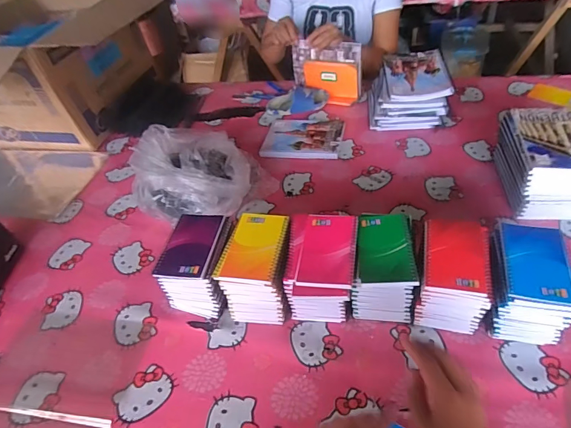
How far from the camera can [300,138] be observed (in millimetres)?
1007

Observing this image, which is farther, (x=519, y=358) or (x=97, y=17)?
(x=97, y=17)

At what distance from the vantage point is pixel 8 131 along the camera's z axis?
119.6 centimetres

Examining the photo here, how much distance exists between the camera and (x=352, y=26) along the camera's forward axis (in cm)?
122.7

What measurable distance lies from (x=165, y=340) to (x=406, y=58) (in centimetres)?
91.0

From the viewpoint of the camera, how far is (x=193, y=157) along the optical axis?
0.83 metres

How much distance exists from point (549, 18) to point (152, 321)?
237.7 cm

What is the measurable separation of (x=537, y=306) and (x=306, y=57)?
0.91 metres

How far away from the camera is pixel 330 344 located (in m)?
0.61

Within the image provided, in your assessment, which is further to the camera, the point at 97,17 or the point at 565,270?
the point at 97,17

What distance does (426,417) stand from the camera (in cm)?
37.2

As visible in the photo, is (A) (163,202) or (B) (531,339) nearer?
(B) (531,339)

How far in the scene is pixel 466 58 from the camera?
2.12 meters

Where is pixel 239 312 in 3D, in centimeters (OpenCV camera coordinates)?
(-7.6, 16.4, 65.3)

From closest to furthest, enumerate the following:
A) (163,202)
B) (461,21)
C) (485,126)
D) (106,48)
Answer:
(163,202)
(485,126)
(106,48)
(461,21)

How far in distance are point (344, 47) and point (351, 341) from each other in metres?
0.81

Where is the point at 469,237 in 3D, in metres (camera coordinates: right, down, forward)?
(0.280, 0.035, 0.568)

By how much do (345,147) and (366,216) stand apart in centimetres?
38.2

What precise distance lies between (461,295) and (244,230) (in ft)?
1.13

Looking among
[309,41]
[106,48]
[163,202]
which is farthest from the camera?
[106,48]

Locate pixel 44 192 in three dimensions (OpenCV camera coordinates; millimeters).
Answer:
(-731, -66, 1233)

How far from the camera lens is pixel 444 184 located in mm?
823

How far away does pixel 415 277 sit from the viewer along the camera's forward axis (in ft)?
1.76
